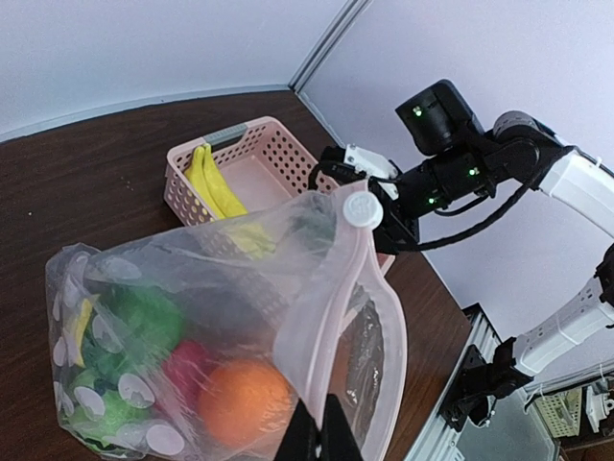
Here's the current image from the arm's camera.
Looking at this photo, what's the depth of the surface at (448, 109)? about 28.8 cm
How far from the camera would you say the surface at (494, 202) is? about 59.3 cm
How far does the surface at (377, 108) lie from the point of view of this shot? about 67.4 cm
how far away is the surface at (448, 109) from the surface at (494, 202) about 38.9 cm
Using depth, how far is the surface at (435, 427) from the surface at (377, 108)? about 65.2 cm
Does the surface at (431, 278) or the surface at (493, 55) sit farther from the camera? the surface at (431, 278)
